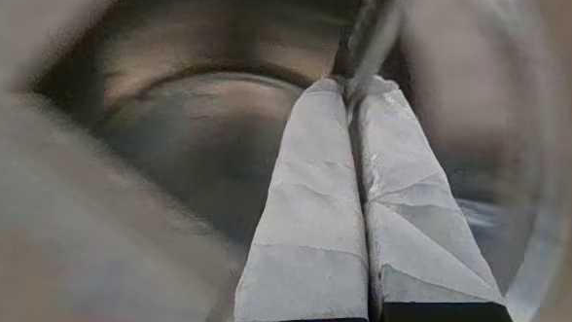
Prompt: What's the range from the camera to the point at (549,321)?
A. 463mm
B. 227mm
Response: B.

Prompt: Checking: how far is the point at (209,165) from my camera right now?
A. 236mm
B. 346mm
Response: A.

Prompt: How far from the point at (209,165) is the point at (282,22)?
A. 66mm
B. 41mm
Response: A.

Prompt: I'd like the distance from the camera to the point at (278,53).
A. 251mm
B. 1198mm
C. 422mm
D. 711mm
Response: A.

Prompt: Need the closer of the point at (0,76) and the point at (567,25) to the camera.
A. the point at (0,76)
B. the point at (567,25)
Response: A.

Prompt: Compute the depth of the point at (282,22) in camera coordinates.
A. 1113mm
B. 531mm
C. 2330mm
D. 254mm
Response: D.

